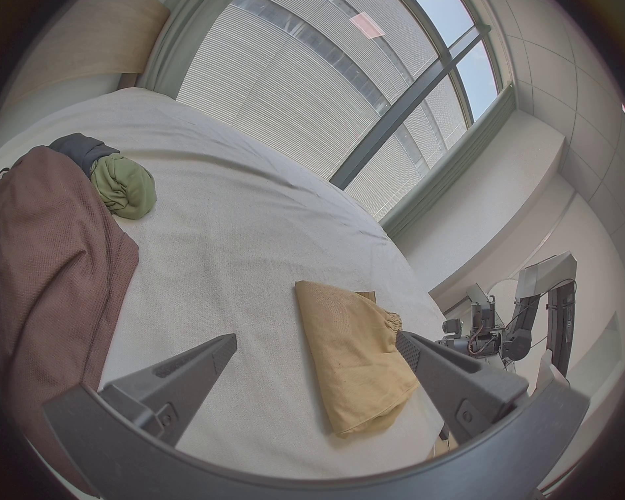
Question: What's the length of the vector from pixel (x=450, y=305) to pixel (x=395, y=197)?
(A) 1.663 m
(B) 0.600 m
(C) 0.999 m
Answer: A

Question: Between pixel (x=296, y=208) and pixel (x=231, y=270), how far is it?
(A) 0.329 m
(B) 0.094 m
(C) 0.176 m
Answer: A

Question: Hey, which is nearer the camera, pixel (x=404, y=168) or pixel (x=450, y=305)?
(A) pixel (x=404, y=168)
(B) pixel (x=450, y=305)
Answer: A

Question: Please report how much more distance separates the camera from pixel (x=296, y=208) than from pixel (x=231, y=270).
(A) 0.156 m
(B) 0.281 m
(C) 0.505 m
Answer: B

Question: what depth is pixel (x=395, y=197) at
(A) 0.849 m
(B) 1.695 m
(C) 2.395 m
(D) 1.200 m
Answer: B

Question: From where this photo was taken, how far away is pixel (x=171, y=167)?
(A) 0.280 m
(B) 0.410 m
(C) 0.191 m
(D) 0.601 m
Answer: A

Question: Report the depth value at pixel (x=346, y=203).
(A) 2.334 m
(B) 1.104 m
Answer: B

